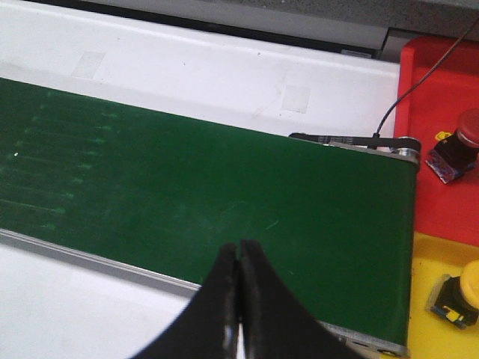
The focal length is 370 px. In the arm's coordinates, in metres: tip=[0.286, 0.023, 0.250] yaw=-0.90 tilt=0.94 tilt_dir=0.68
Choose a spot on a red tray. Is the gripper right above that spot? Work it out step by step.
Red tray: pixel (446, 207)
Spot straight below the gripper: (252, 348)
Offset right in the image ≈ 0.199 m
Offset up in the image ≈ 0.132 m
Image right, in the arm's axes = (cos(yaw), sin(yaw)) = (cos(-0.90), sin(-0.90)) = (0.622, -0.783)
Image up, in the arm's axes = (-sin(yaw), cos(yaw)) = (0.783, 0.622)
Move = offset right * image right + offset up * image up = 0.199 * (0.622, -0.783) + 0.132 * (0.783, 0.622) = (0.227, -0.074) m
Target = tip + move = (0.286, 0.023) + (0.227, -0.074) = (0.513, -0.051) m
Distance to move = sqrt(0.227^2 + (-0.074)^2) = 0.239 m
Lined up (within 0.02 m)? 0.239 >= 0.02, so no
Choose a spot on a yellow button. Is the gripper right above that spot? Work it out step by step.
Yellow button: pixel (469, 277)
Spot straight below the gripper: (252, 348)
Offset right in the image ≈ 0.157 m
Offset up in the image ≈ 0.042 m
Image right, in the arm's axes = (cos(yaw), sin(yaw)) = (cos(-0.90), sin(-0.90)) = (0.622, -0.783)
Image up, in the arm's axes = (-sin(yaw), cos(yaw)) = (0.783, 0.622)
Move = offset right * image right + offset up * image up = 0.157 * (0.622, -0.783) + 0.042 * (0.783, 0.622) = (0.131, -0.097) m
Target = tip + move = (0.286, 0.023) + (0.131, -0.097) = (0.417, -0.074) m
Distance to move = sqrt(0.131^2 + (-0.097)^2) = 0.163 m
Lined up (within 0.02 m)? 0.163 >= 0.02, so no
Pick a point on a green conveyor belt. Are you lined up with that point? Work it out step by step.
Green conveyor belt: pixel (135, 186)
Spot straight below the gripper: (252, 348)
Offset right in the image ≈ -0.095 m
Offset up in the image ≈ 0.126 m
Image right, in the arm's axes = (cos(yaw), sin(yaw)) = (cos(-0.90), sin(-0.90)) = (0.622, -0.783)
Image up, in the arm's axes = (-sin(yaw), cos(yaw)) = (0.783, 0.622)
Move = offset right * image right + offset up * image up = -0.095 * (0.622, -0.783) + 0.126 * (0.783, 0.622) = (0.040, 0.153) m
Target = tip + move = (0.286, 0.023) + (0.040, 0.153) = (0.326, 0.176) m
Distance to move = sqrt(0.040^2 + 0.153^2) = 0.158 m
Lined up (within 0.02 m)? 0.158 >= 0.02, so no
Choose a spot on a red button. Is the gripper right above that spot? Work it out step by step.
Red button: pixel (468, 125)
Spot straight below the gripper: (252, 348)
Offset right in the image ≈ 0.198 m
Offset up in the image ≈ 0.174 m
Image right, in the arm's axes = (cos(yaw), sin(yaw)) = (cos(-0.90), sin(-0.90)) = (0.622, -0.783)
Image up, in the arm's axes = (-sin(yaw), cos(yaw)) = (0.783, 0.622)
Move = offset right * image right + offset up * image up = 0.198 * (0.622, -0.783) + 0.174 * (0.783, 0.622) = (0.259, -0.047) m
Target = tip + move = (0.286, 0.023) + (0.259, -0.047) = (0.545, -0.024) m
Distance to move = sqrt(0.259^2 + (-0.047)^2) = 0.263 m
Lined up (within 0.02 m)? 0.263 >= 0.02, so no
